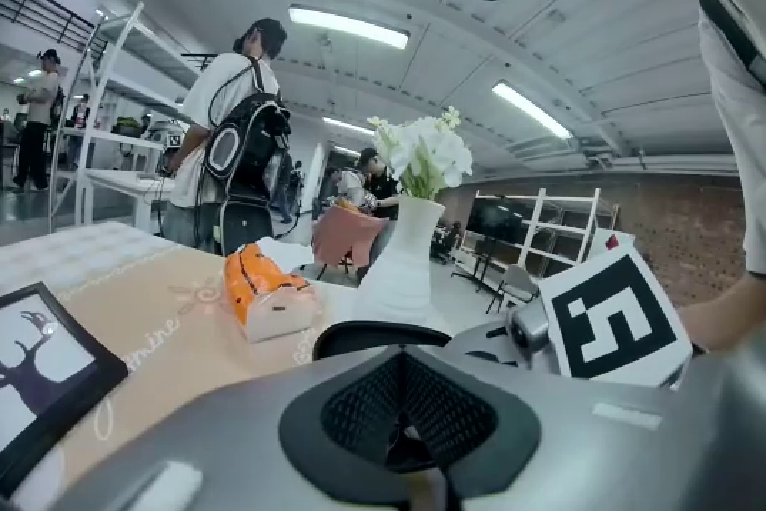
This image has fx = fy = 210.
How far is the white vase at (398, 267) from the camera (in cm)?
24.5
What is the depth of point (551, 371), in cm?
10.0
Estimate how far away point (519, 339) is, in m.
0.121
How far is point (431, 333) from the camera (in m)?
0.247
